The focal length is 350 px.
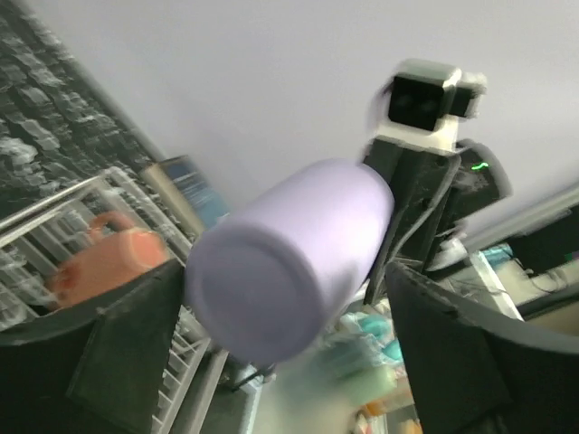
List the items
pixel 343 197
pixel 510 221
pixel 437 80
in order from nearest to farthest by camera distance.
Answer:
pixel 343 197 < pixel 437 80 < pixel 510 221

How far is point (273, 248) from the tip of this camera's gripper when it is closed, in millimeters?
10

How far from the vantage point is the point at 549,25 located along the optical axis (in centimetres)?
62.7

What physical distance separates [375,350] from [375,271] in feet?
2.365

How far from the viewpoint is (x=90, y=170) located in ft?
1.822

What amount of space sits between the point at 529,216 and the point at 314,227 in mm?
793

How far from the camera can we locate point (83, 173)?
54.1cm

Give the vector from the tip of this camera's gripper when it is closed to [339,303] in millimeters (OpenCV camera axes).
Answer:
(24, 18, 10)

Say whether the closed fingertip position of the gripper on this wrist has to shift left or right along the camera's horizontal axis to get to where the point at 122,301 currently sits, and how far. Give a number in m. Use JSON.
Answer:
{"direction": "left", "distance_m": 0.042}

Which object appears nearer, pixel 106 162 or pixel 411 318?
pixel 411 318

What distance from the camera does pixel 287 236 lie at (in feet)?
0.485

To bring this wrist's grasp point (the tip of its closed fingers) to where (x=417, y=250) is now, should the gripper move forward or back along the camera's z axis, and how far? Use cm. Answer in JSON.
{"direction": "forward", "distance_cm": 10.0}

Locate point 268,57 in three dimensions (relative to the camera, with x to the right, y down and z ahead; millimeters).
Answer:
(-45, -328, 705)

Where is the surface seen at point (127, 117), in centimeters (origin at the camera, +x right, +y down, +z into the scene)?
(-33.1, -20.9, 70.8)

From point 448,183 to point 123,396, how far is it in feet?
0.717

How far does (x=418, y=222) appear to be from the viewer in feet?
0.741

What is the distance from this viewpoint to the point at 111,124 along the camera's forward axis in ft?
2.160

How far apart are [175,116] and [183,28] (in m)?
0.176

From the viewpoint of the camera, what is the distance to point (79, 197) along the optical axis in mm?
429

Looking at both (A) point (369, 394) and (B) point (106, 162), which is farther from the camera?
(A) point (369, 394)

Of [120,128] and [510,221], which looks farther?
[510,221]

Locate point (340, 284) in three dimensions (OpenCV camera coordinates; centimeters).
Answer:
(2.3, 2.9, 16.0)

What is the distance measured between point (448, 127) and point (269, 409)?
1.797 feet

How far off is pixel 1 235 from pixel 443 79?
1.551 feet

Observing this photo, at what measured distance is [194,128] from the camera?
78.2cm

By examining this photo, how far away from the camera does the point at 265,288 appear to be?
5.87 inches

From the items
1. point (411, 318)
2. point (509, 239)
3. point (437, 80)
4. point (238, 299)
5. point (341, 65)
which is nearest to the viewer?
point (411, 318)
